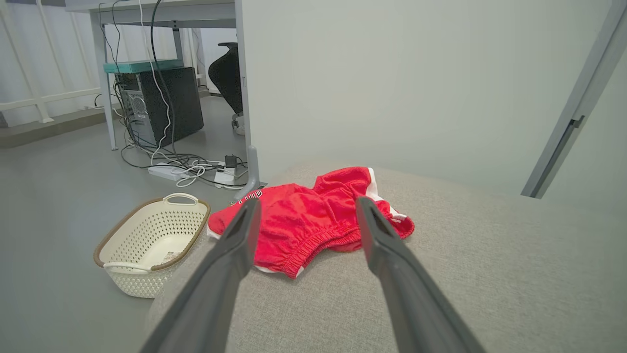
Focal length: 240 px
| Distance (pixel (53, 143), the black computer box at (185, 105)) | 95 centimetres |
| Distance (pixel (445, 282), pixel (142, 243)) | 86 centimetres |
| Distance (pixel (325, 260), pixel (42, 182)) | 166 centimetres |
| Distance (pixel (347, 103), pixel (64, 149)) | 189 centimetres |
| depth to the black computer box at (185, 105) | 170 centimetres |
